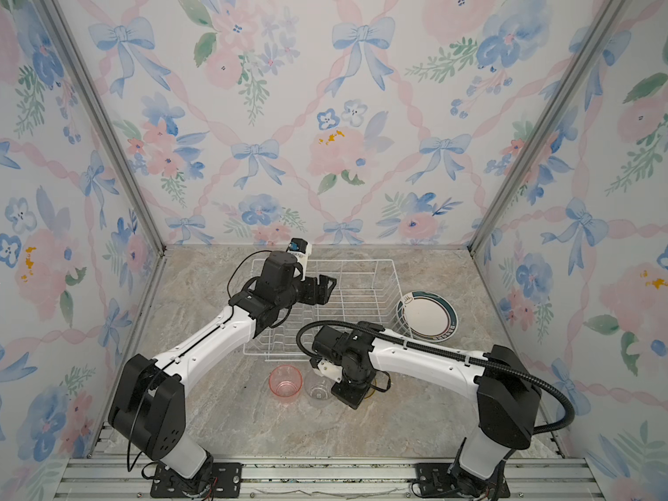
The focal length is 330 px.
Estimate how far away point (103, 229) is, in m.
0.925
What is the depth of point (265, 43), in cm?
77.9
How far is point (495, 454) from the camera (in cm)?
55.8
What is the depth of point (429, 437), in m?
0.820
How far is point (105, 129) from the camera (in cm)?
88.7
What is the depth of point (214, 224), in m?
1.188
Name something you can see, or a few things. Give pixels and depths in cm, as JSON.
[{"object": "pink plastic cup", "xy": [285, 380], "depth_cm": 90.1}, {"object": "aluminium base rail", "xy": [267, 481], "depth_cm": 76.6}]
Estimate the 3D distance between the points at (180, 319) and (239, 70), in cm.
71.8
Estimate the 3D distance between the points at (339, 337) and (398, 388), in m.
0.338
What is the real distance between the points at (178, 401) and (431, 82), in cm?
92.5
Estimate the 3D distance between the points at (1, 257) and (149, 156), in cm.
52.5
